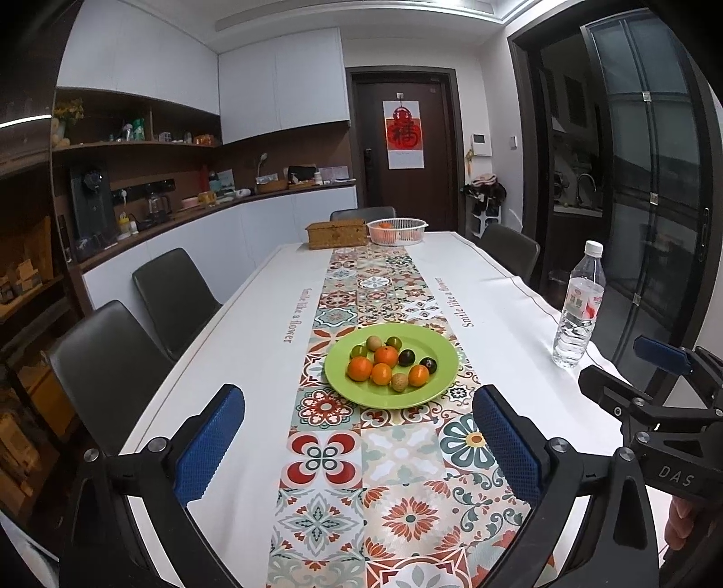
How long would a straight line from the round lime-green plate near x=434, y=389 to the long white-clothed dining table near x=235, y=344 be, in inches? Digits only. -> 16.6
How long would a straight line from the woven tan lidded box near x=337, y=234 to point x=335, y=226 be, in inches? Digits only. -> 1.3
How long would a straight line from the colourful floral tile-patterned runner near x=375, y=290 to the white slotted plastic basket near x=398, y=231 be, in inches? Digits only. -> 16.9
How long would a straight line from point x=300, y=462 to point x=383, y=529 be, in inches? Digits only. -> 5.3
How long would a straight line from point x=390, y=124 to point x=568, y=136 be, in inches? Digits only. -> 68.4
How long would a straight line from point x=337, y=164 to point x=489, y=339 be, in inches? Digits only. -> 81.8
